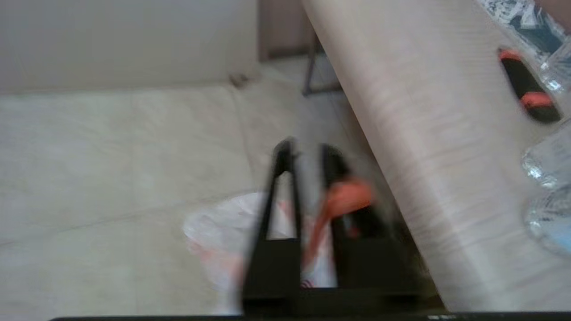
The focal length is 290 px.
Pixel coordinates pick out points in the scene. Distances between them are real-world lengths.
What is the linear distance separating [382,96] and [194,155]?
54.6 centimetres

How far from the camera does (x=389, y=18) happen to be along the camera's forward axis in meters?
0.448

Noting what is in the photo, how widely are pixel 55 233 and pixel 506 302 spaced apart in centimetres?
83.4

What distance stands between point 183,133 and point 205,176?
0.492 feet

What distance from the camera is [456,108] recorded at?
14.76 inches

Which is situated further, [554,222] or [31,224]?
[31,224]

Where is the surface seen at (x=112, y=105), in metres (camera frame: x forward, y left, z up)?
(0.820, 0.504, 0.160)

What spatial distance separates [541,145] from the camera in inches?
12.72

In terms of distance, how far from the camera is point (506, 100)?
39.0cm

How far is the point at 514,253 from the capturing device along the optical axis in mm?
300

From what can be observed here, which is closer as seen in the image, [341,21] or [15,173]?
[341,21]

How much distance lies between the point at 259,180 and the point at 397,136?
45.9 centimetres

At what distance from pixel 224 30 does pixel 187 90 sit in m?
0.229

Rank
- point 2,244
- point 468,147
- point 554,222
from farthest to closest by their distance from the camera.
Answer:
1. point 2,244
2. point 468,147
3. point 554,222

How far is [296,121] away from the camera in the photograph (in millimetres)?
866

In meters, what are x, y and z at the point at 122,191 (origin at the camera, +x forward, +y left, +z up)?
(0.707, 0.410, -0.073)

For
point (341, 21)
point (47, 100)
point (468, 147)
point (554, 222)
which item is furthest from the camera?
point (47, 100)

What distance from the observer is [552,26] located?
418mm

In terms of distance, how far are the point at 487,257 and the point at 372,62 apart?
280 mm

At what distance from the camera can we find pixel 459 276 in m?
0.308

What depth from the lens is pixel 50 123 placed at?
2.534ft

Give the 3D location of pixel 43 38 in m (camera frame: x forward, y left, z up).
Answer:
(0.684, 0.586, 0.296)
